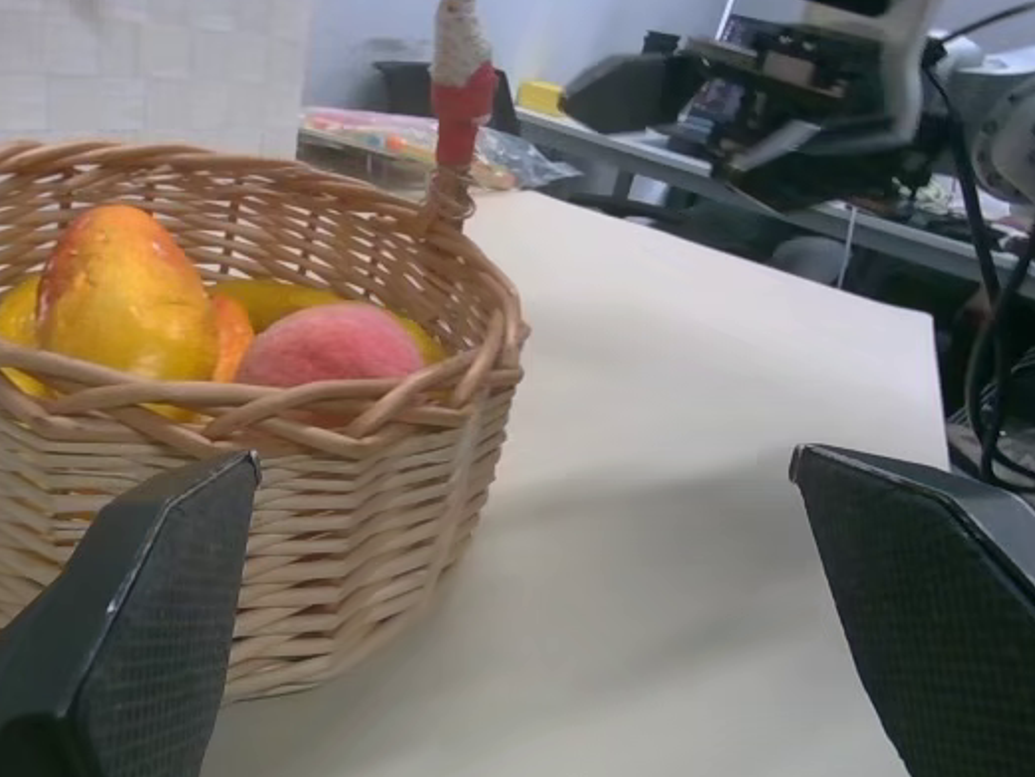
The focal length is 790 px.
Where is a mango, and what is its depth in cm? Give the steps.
Location: (126, 293)
Endpoints: (49, 267), (213, 313)
Span in the image = sqrt((213 - 49)**2 + (313 - 267)**2) = 170 px
Physical span ~ 5.2 cm
Distance from the camera = focal length * physical span / span in the image = 790 * 5.2 / 170 = 24.2 cm
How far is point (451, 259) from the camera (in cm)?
30.5
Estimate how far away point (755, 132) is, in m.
0.288
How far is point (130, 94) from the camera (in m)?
0.466
